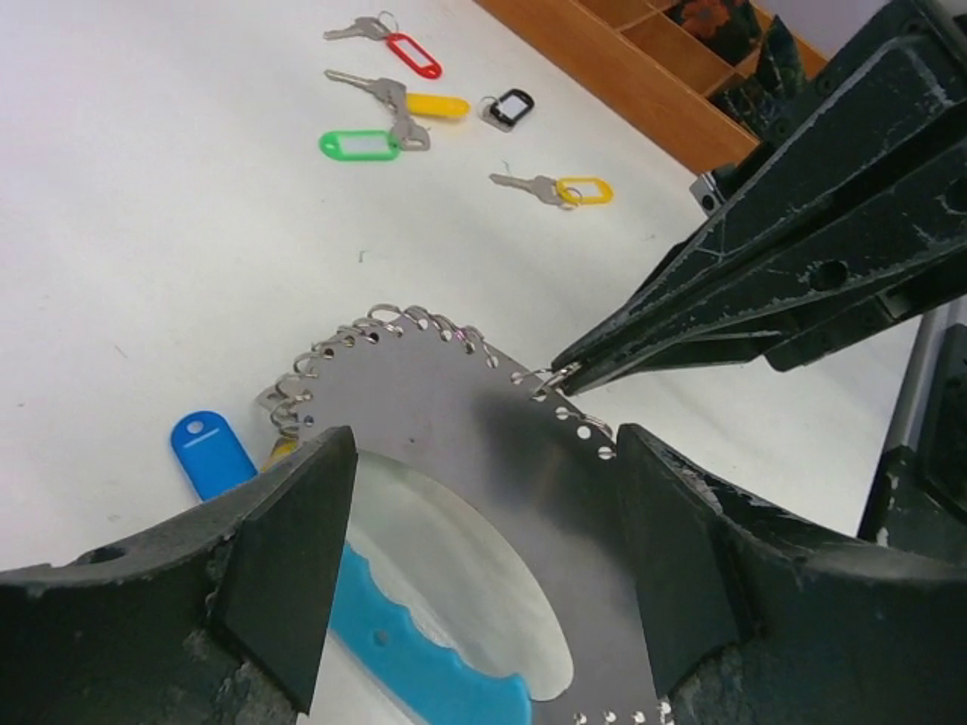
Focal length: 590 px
[request] relative to the yellow-tagged key near (579, 189), is the red tag left or right in the picture?
[reply] left
[request] How should the gripper move sideways to get away from the green-tagged key near (340, 144): to the left or to the right?
[reply] right
[request] For the yellow-tagged key near (579, 189) to reach the red tag, which vertical direction in the image does it need to move?
[reply] up
[request] Can you tell me whether moving the gripper 13 centimetres forward would bring its fingertips beyond the yellow-tagged key near (579, 189)?
[reply] No
